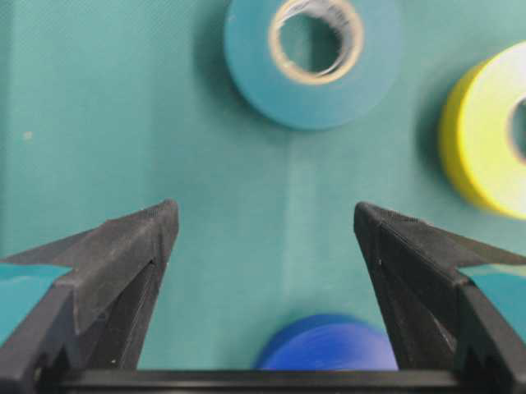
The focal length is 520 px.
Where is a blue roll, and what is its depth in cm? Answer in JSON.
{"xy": [300, 98], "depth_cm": 21.1}
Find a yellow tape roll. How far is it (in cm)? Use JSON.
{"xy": [485, 164], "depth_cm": 22.0}
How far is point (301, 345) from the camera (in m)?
0.212
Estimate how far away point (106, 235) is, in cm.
13.0
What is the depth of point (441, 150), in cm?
23.4
